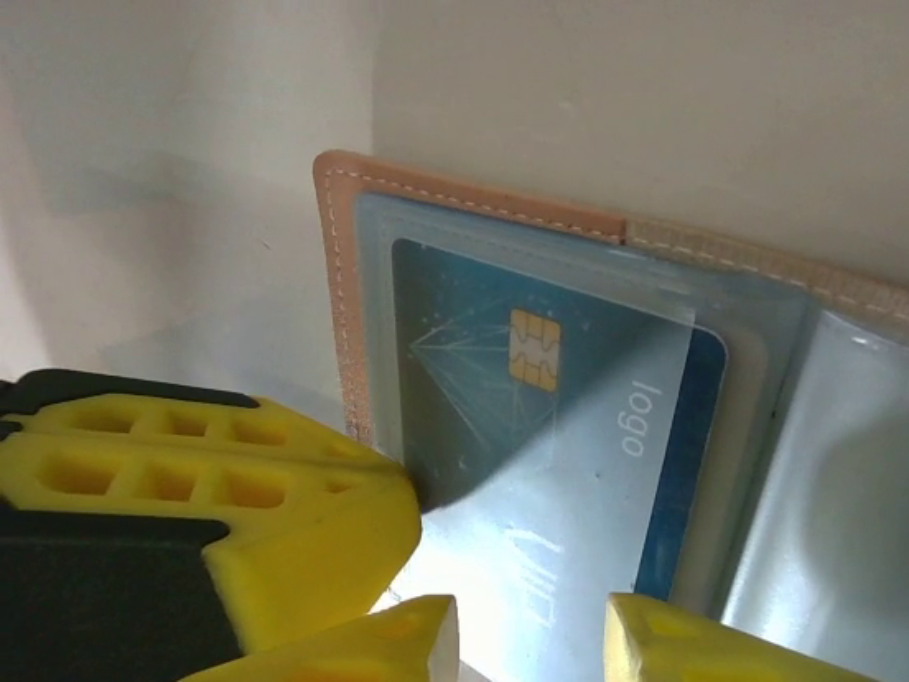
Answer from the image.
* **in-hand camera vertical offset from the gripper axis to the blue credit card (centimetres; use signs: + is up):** 3
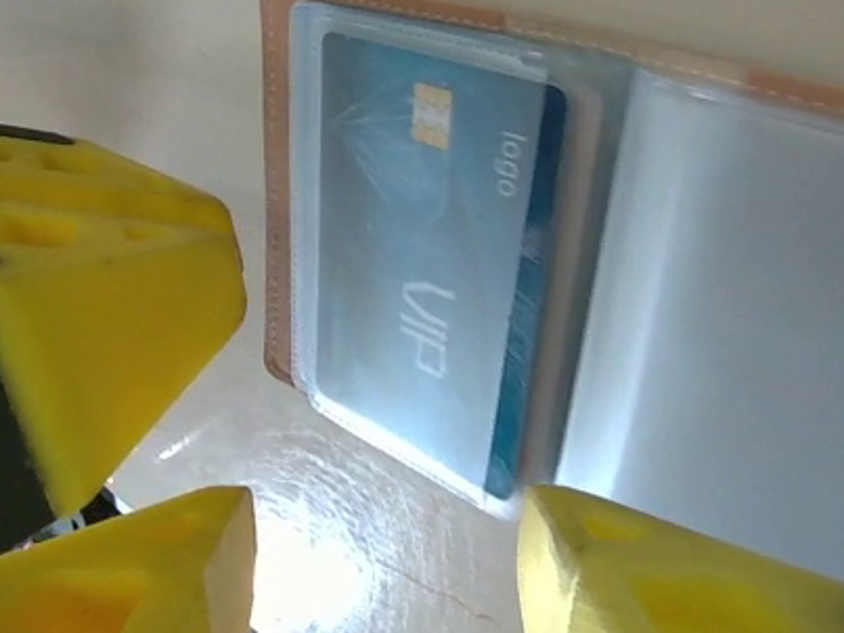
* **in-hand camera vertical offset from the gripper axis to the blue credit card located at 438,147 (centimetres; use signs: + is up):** 2
